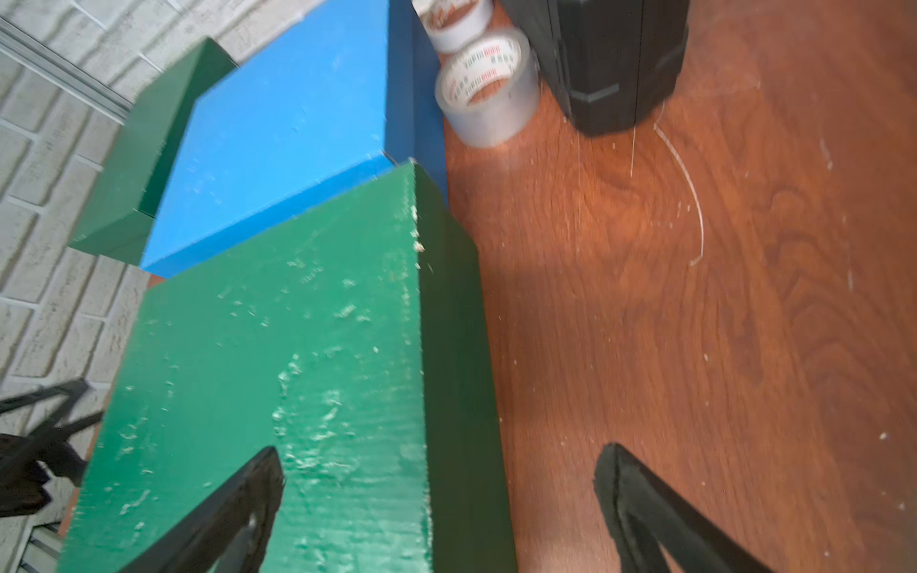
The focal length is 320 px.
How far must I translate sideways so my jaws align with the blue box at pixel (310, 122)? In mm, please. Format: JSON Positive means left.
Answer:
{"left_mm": 118}
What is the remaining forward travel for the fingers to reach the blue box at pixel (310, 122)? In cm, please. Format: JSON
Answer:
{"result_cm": 23.9}
